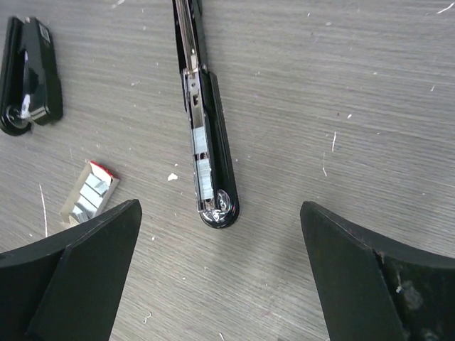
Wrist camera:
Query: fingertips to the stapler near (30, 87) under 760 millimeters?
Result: yes
